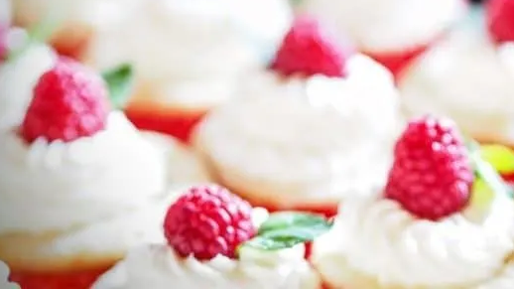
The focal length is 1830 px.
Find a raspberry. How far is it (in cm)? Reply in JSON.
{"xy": [431, 170], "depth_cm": 43.6}
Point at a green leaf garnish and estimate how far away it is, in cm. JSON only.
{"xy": [288, 230], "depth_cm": 44.7}
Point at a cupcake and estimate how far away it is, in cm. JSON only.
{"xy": [507, 70], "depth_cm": 50.2}
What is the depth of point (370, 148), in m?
0.48
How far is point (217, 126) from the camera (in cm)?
49.8
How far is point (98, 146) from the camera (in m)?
0.47
